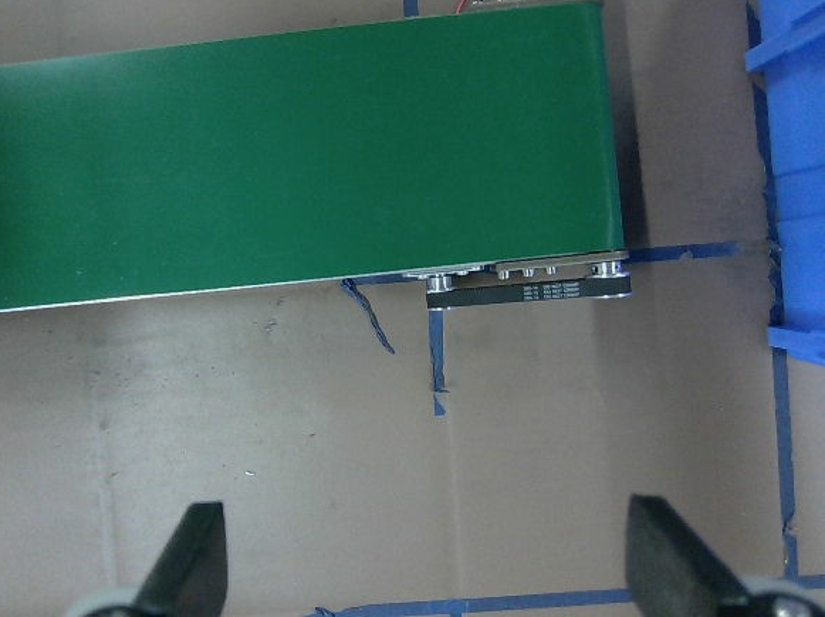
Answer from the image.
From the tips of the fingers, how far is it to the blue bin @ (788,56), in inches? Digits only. 15.7
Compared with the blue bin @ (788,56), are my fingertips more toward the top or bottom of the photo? bottom
